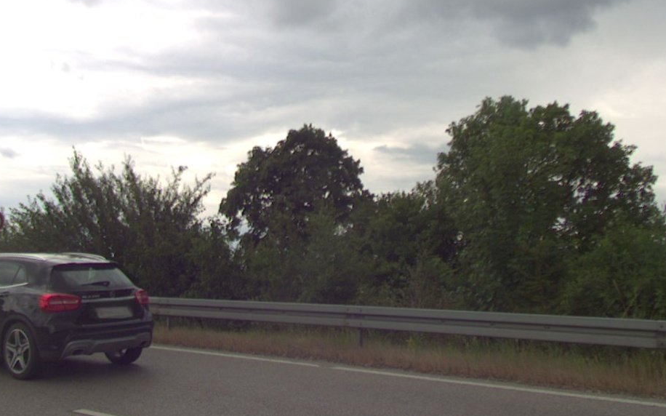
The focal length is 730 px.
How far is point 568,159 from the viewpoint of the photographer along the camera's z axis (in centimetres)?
1134

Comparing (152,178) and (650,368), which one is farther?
(152,178)

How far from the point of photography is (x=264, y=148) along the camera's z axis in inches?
1591

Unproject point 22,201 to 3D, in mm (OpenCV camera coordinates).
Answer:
(-7855, -184, 17517)

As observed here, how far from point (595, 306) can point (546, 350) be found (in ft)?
3.22

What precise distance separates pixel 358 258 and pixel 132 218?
5.89 meters

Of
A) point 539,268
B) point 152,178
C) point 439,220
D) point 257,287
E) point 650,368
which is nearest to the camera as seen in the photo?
point 650,368

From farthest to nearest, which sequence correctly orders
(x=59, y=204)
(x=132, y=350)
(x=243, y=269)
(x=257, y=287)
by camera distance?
1. (x=59, y=204)
2. (x=243, y=269)
3. (x=257, y=287)
4. (x=132, y=350)

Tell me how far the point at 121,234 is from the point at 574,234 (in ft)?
33.9

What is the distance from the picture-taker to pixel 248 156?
41304mm

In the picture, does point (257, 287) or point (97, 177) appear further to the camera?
point (97, 177)

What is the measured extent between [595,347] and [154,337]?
6191mm

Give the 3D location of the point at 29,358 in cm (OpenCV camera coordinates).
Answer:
(-357, 171, 806)

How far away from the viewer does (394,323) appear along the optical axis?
33.3 ft

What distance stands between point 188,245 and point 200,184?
3142 millimetres

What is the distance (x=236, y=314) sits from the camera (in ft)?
26.6

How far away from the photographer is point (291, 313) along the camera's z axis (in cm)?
1120

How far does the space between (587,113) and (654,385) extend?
84.6 ft

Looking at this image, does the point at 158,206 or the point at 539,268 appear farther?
the point at 158,206

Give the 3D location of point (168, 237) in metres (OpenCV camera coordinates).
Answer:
(-3.58, 0.61, 15.40)

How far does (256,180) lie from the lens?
39543mm

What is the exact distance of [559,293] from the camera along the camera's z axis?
10.9m

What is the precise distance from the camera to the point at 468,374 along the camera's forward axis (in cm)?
887
